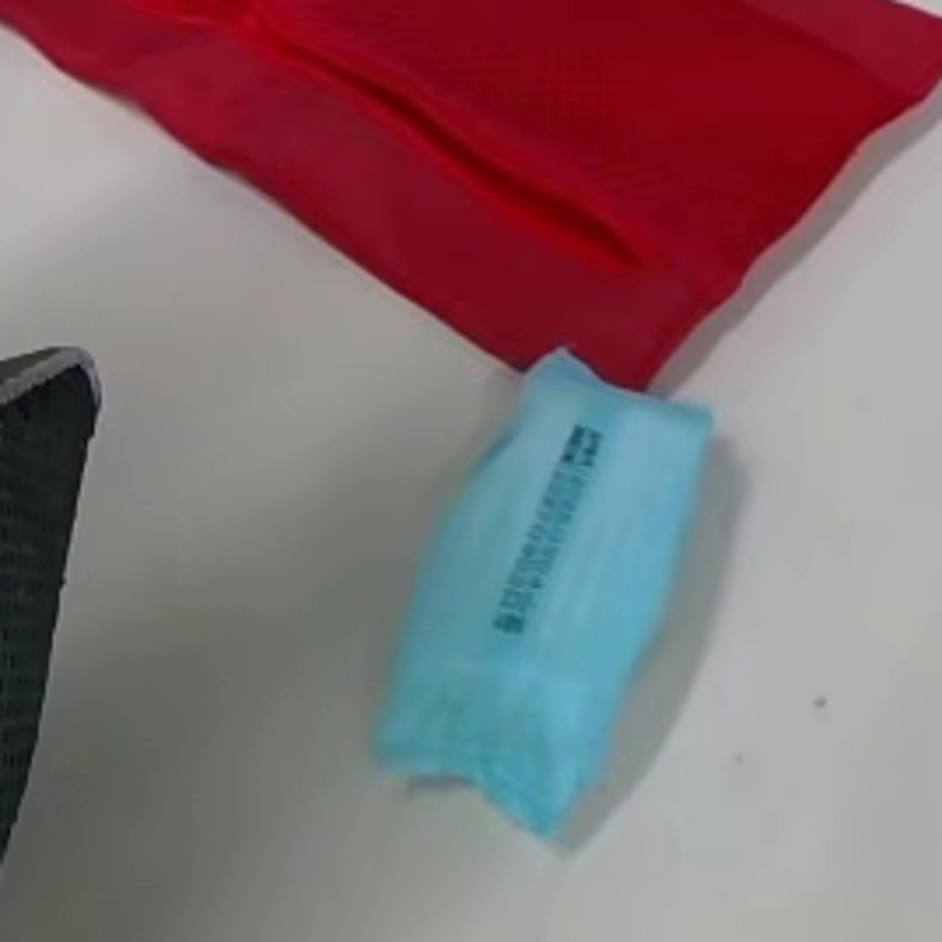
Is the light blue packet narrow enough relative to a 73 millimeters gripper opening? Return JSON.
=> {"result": true}
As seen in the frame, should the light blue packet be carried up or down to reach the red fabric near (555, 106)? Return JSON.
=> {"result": "up"}
